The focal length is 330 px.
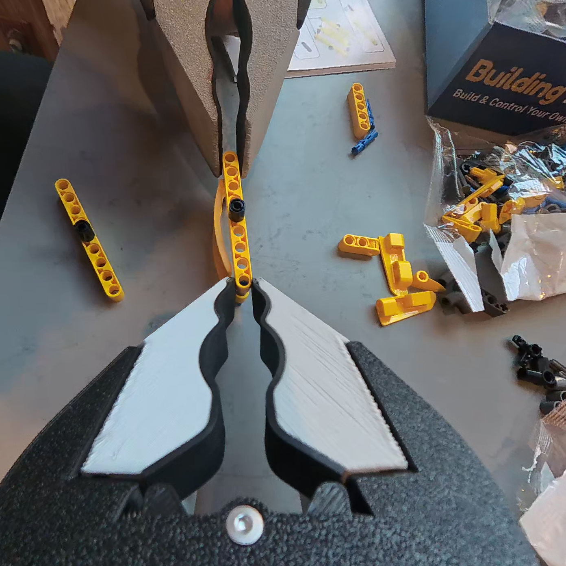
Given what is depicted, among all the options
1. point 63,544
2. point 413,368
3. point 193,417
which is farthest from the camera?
point 413,368

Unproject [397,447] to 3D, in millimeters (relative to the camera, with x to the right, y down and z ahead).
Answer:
(24, 35, 68)

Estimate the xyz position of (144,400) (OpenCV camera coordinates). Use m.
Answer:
(-0.033, 0.028, 0.072)

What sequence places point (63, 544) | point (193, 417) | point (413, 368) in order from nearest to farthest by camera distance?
point (63, 544), point (193, 417), point (413, 368)

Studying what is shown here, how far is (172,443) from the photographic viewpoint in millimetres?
63

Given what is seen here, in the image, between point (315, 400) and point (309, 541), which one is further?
point (315, 400)

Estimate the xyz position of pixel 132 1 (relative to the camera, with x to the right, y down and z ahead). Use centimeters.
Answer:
(-10.4, -19.0, 23.4)

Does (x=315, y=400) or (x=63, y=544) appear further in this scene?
(x=315, y=400)

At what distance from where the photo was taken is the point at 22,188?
16.6cm

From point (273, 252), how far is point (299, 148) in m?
0.078

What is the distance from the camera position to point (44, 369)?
136 mm

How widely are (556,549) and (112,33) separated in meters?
0.368

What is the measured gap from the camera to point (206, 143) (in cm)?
16.2

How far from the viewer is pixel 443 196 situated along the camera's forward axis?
23.2cm

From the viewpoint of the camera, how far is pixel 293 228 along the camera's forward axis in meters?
0.199

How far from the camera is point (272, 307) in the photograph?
0.374 feet

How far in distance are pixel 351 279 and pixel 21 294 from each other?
17.3cm

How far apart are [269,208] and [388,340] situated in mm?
102

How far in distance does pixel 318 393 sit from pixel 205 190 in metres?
0.150

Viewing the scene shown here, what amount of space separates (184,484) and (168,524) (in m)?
0.018

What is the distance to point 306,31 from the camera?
26.2cm

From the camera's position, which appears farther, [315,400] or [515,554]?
[315,400]

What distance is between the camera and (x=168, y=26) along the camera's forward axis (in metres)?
0.141
